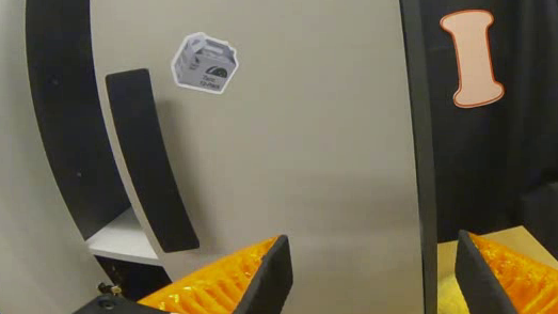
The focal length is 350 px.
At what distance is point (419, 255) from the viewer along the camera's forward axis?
0.337m

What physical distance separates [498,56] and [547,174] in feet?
1.503

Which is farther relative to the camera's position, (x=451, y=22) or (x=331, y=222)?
(x=451, y=22)

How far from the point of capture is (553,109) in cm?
75.9

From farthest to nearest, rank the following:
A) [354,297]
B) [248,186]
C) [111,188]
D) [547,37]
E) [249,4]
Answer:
[547,37]
[111,188]
[354,297]
[248,186]
[249,4]

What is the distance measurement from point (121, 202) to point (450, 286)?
64.5 cm

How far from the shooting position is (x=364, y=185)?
11.92 inches

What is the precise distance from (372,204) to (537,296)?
0.765ft

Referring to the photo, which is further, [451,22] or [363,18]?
[451,22]

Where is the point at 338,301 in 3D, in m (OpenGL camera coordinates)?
(0.056, -0.190, -0.359)

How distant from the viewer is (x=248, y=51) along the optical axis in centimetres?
26.1

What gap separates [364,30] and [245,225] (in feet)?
0.729

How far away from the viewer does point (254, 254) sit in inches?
5.64

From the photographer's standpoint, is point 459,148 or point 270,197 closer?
point 270,197

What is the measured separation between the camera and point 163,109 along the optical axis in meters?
0.274

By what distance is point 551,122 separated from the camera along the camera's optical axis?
0.774 meters

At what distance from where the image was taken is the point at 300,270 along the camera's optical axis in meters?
0.339

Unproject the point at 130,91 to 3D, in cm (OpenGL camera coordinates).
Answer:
(-11.7, 5.0, -24.3)

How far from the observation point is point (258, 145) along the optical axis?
0.289m

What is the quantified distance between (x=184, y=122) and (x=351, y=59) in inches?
5.94

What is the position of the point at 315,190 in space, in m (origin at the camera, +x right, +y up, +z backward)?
(0.031, -0.034, -0.304)

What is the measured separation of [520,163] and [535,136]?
0.115m

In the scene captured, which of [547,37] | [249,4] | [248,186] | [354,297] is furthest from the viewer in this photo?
[547,37]
